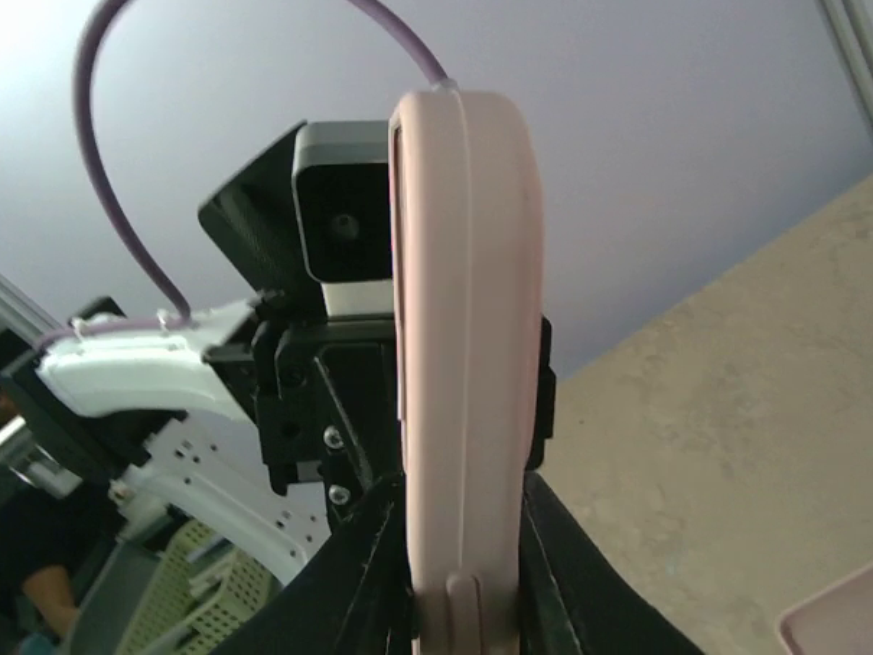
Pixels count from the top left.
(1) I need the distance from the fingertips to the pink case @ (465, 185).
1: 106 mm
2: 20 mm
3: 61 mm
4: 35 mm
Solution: 3
